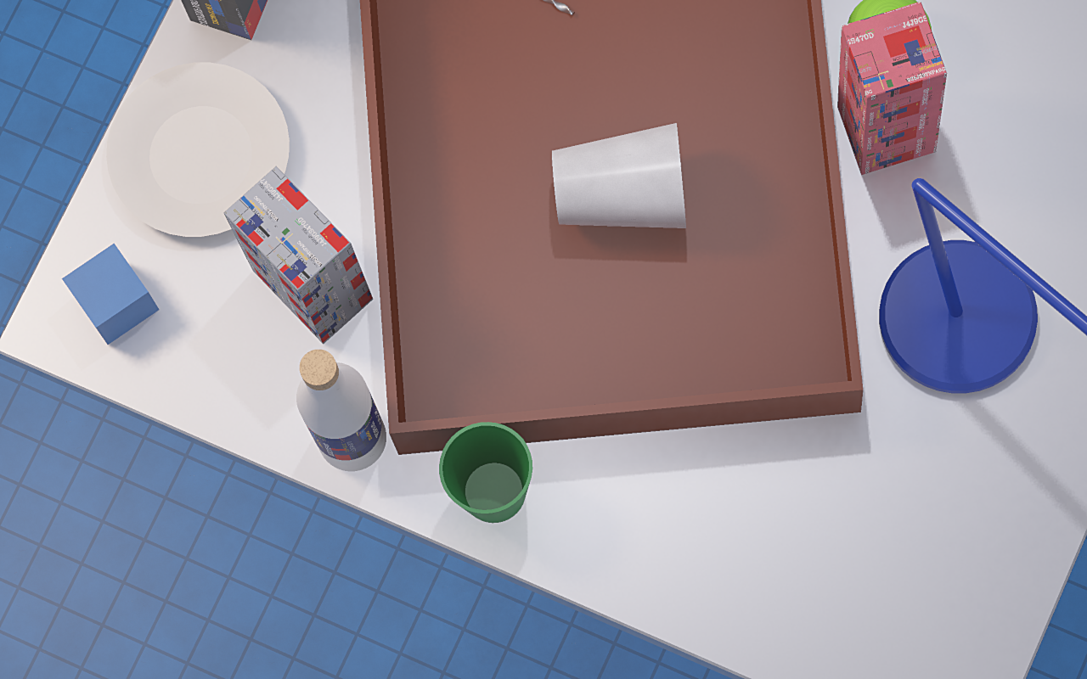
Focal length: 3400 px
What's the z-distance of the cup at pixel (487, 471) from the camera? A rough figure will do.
~2.9 meters
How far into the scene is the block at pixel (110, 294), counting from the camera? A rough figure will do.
~2.9 meters
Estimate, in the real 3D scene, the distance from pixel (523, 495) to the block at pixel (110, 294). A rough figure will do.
~0.4 meters
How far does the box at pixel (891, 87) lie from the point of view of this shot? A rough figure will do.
~2.8 meters
